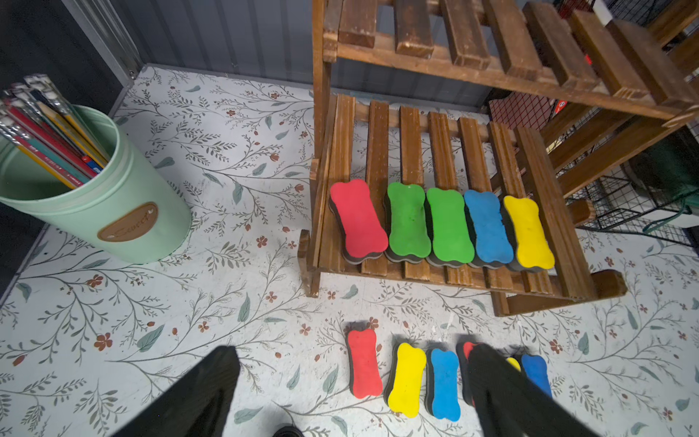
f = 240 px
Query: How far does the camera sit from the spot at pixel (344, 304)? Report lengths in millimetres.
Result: 348 mm
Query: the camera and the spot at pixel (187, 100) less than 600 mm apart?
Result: yes
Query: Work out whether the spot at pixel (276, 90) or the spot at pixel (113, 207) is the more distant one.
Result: the spot at pixel (276, 90)
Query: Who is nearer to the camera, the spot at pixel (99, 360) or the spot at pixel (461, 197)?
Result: the spot at pixel (461, 197)
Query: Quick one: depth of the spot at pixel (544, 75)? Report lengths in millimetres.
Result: 179 mm
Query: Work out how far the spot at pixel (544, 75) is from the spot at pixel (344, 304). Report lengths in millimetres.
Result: 310 mm
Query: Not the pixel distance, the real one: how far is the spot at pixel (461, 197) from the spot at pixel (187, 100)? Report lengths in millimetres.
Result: 508 mm
